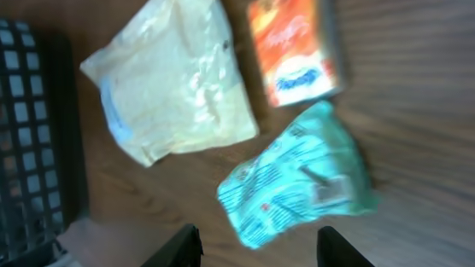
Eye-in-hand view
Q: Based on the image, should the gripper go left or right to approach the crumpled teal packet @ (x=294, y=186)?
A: right
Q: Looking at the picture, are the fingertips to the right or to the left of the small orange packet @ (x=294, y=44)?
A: left
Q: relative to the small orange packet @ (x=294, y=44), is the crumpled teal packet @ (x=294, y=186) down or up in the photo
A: down
